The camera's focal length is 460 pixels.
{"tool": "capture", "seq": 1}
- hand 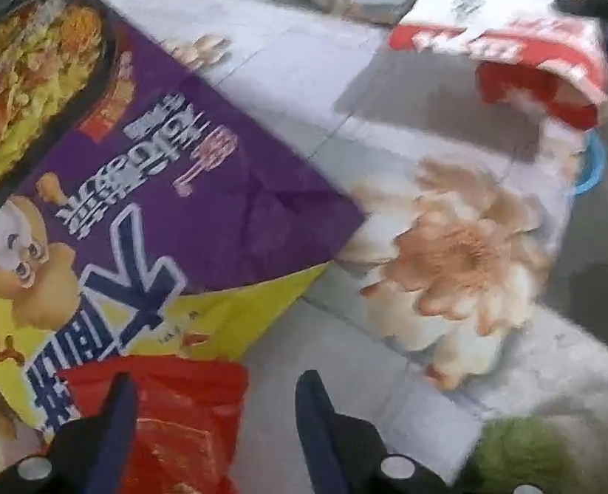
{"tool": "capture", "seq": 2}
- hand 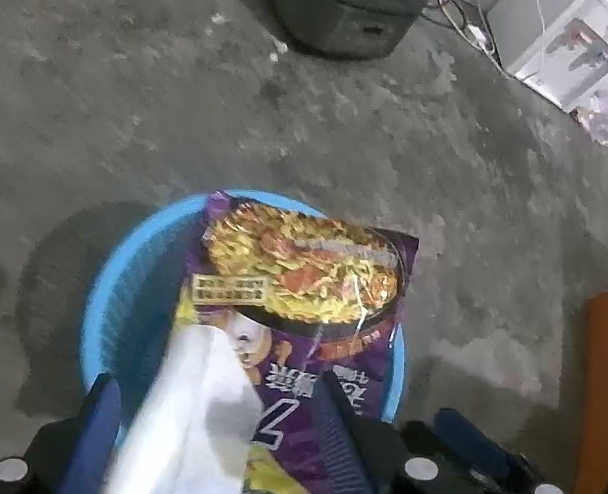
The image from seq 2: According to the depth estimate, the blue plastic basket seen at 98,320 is 28.5 centimetres from the camera.
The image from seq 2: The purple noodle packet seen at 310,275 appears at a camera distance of 33.3 centimetres.
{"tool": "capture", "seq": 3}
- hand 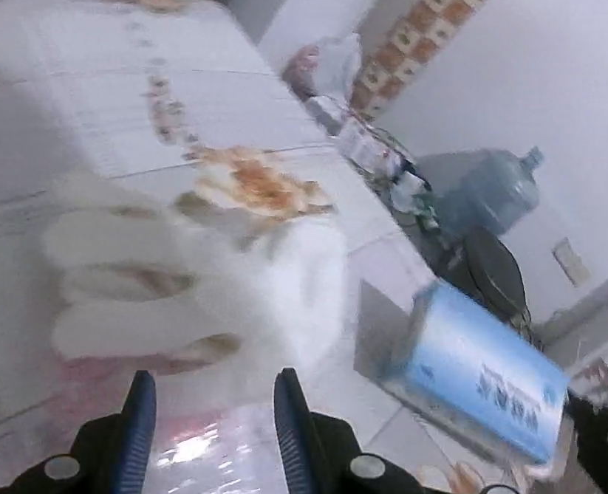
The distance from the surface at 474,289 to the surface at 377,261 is 98.6 centimetres.
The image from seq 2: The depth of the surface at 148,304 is 35.9 centimetres.
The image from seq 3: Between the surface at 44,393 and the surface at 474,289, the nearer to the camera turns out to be the surface at 44,393.
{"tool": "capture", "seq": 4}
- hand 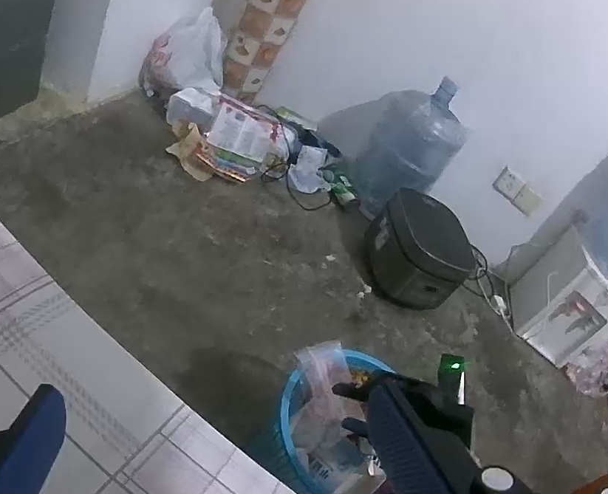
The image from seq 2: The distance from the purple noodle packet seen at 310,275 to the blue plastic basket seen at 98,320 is 15.5 centimetres.
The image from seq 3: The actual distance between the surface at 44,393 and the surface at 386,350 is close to 20.1 centimetres.
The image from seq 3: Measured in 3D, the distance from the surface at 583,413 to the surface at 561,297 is 154.8 centimetres.
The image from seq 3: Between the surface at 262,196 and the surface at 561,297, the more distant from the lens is the surface at 561,297.
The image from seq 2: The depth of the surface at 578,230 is 90.7 centimetres.
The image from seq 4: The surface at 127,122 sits 117.6 centimetres from the camera.
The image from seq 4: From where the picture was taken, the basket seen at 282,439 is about 51.1 centimetres away.
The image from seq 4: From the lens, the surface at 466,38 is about 124.5 centimetres away.
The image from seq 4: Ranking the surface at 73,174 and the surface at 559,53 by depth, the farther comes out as the surface at 559,53.
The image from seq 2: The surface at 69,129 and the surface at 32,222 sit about 14.7 centimetres from each other.
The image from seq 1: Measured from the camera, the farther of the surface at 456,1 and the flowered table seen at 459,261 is the surface at 456,1.
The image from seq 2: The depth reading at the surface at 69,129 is 54.7 centimetres.
